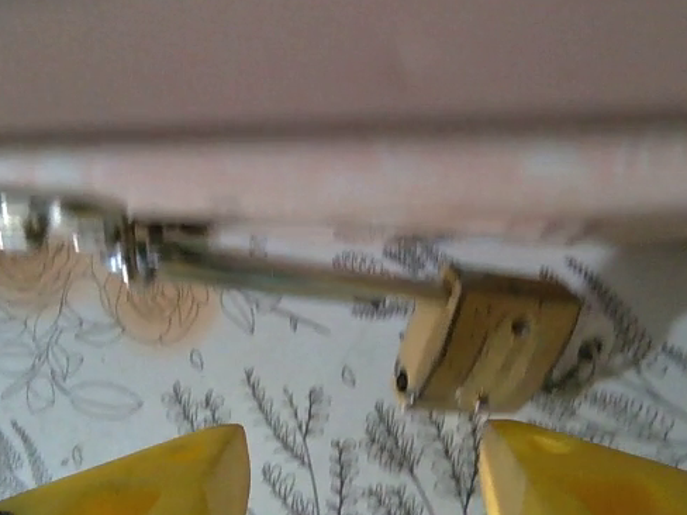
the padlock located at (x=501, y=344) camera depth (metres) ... 0.095
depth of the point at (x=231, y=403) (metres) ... 0.131
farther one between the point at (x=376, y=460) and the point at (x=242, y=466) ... point at (x=376, y=460)
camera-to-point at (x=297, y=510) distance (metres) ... 0.126
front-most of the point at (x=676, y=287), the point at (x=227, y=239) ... point at (x=676, y=287)
